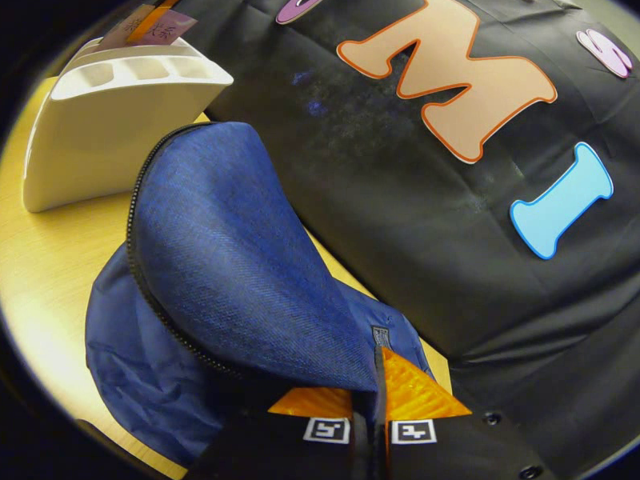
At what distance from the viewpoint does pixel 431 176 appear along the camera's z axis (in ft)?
1.365

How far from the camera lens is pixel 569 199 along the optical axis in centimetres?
32.5

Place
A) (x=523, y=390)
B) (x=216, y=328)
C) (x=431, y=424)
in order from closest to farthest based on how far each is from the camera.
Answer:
(x=431, y=424) → (x=216, y=328) → (x=523, y=390)

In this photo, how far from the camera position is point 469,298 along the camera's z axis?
462 mm

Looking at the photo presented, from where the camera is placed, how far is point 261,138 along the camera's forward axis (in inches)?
19.70

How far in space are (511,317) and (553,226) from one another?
256mm

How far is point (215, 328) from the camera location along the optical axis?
0.087 m

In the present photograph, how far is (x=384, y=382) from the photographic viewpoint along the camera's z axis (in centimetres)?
9.3

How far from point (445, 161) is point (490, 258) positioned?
239 mm

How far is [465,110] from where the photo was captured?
0.340 meters

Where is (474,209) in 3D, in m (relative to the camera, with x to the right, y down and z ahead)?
(0.285, -0.067, 0.410)

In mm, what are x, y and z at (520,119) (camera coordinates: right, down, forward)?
(355, -262, 311)

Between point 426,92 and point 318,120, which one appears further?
point 318,120

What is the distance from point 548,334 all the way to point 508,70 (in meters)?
0.691

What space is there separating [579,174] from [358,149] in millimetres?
480

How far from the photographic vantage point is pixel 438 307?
49.0cm

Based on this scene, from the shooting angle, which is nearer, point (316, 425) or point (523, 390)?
point (316, 425)
